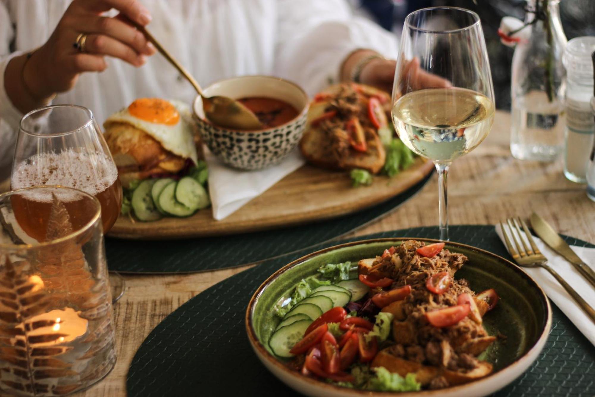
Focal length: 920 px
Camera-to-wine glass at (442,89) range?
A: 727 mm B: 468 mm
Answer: A
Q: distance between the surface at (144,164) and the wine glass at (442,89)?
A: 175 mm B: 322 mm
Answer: B
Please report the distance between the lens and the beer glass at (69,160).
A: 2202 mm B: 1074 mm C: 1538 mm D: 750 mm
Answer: D
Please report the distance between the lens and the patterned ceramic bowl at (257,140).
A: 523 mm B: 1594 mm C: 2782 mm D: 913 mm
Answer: D
